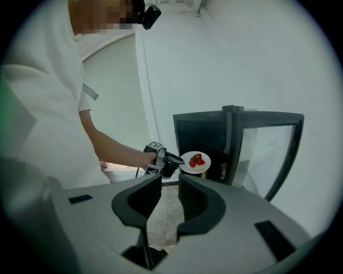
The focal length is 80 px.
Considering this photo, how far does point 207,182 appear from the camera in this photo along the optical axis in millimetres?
80

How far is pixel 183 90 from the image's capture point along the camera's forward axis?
80.5cm

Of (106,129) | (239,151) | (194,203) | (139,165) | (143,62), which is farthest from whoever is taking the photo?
(106,129)

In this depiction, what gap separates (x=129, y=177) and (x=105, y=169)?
1.836 ft

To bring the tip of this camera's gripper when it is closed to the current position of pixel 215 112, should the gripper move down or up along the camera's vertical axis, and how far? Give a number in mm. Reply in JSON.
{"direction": "up", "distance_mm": 134}

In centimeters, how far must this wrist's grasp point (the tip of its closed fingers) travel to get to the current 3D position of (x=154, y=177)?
1.8

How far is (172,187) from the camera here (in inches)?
45.32

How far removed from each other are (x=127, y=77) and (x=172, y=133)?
0.96m

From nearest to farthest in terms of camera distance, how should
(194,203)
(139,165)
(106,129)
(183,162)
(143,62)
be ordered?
1. (194,203)
2. (139,165)
3. (183,162)
4. (143,62)
5. (106,129)

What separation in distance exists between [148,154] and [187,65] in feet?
3.29

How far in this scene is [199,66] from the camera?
2.362 ft

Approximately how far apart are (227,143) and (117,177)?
171.2 cm

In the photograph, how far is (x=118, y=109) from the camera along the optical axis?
3.218ft

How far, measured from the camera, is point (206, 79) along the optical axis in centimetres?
75.5

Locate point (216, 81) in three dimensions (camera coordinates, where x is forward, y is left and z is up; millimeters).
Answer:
(749, -516, 615)

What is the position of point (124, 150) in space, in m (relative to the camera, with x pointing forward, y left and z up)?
(0.285, 0.180, -0.056)

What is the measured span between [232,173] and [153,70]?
1.08 metres

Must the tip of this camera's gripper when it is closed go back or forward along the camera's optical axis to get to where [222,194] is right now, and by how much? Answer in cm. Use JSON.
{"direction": "back", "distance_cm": 5.2}

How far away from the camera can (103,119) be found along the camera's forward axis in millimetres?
1033

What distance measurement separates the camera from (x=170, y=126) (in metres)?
0.92

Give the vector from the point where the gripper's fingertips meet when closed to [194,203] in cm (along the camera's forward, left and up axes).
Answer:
(-3.4, -3.2, -2.1)

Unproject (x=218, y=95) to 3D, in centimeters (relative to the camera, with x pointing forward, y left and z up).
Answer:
(79.3, -53.6, 45.9)

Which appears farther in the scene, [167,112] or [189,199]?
[167,112]

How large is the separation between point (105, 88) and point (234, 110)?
149.9 cm

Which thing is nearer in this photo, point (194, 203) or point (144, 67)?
point (194, 203)

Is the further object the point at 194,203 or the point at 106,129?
the point at 106,129

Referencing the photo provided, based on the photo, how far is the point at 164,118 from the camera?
2.947ft
